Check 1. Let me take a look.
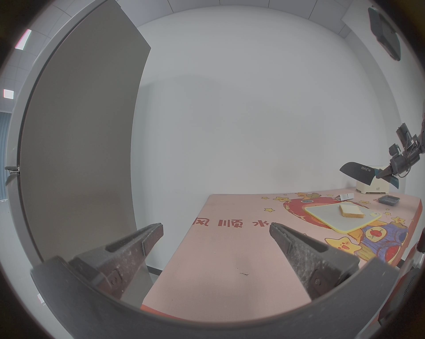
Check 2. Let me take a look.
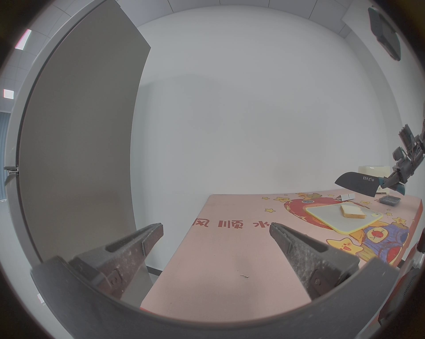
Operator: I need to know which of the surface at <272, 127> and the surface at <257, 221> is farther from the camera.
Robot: surface at <272, 127>
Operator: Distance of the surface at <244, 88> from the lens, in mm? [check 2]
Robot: 570
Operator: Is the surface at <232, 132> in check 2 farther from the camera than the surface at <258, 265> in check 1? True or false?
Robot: True.
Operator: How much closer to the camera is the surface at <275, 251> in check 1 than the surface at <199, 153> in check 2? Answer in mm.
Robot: 433
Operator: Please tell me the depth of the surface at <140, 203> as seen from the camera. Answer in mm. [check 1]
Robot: 635
